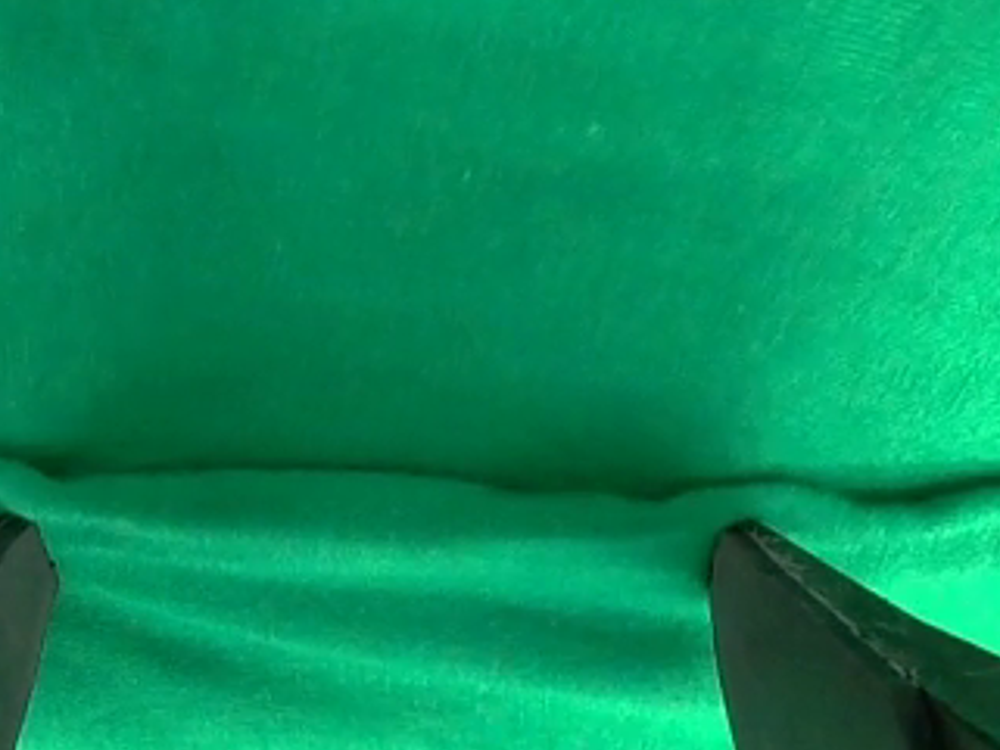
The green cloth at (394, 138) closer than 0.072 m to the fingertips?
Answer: yes
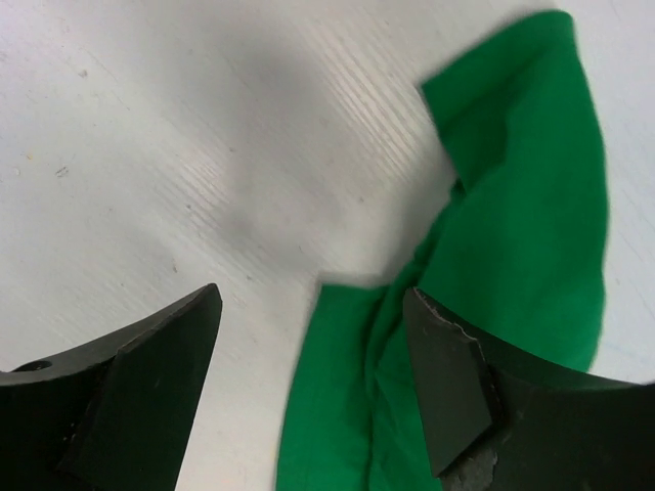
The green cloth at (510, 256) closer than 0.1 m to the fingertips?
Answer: yes
